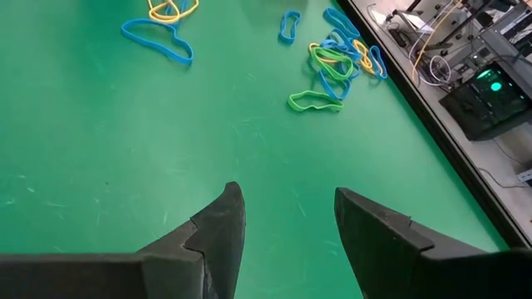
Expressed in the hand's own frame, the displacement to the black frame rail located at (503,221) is 29.7 centimeters to the right, 15.6 centimeters down and 20.3 centimeters forward.
